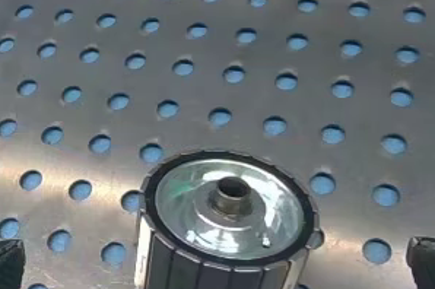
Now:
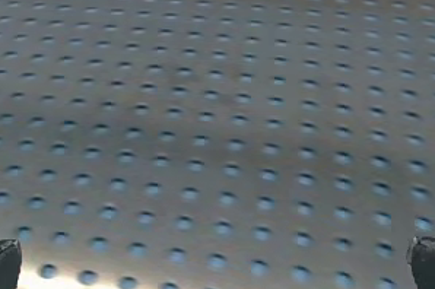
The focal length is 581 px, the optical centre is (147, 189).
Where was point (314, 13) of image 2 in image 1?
out of view
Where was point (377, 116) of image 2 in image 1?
out of view
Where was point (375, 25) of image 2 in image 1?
out of view
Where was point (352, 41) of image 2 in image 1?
out of view
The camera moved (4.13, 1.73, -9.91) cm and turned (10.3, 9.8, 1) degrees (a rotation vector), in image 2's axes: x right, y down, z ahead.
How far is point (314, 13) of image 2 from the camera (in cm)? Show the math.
Match in image 1: out of view, so can't triangulate
Depth: about 37.4 cm
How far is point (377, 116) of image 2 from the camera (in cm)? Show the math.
Match in image 1: out of view, so can't triangulate
Depth: about 30.9 cm
